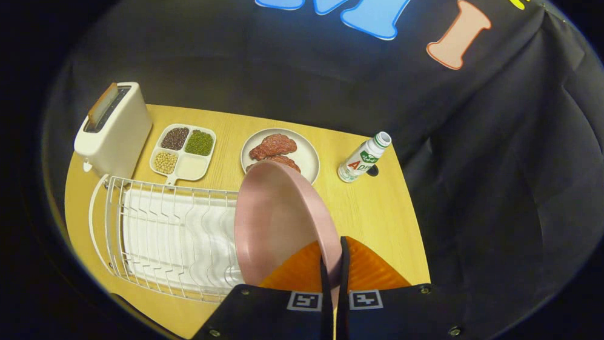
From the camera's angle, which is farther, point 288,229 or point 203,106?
point 203,106

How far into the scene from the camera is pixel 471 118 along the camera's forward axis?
566 millimetres

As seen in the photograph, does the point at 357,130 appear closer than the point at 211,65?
No

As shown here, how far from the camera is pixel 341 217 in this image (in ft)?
1.593

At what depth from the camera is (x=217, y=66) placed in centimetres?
42.0

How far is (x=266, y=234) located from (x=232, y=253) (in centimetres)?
18.6

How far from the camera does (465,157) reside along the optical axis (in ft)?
2.004

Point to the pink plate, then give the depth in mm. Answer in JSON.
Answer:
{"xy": [273, 220], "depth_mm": 226}

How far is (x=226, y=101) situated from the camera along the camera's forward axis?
537 millimetres

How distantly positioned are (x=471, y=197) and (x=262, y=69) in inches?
35.42

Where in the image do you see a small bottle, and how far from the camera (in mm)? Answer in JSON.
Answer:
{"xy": [365, 157], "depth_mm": 442}

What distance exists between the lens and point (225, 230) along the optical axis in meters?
0.376

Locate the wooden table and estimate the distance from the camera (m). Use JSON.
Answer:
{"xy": [378, 208], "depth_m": 0.532}

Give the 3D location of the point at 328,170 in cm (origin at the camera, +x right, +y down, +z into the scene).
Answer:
(7.5, 0.2, 56.3)

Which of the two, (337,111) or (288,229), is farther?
(337,111)

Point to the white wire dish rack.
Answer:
[166,235]

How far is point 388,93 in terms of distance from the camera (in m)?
0.528

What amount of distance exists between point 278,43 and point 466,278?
1.139 meters

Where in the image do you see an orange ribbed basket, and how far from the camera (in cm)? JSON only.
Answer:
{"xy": [366, 271], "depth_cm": 9.0}

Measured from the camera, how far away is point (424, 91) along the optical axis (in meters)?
0.516

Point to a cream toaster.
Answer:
(114, 128)

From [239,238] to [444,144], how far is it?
88.1 cm

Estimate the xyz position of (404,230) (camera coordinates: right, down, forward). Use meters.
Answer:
(0.296, 0.210, 0.507)
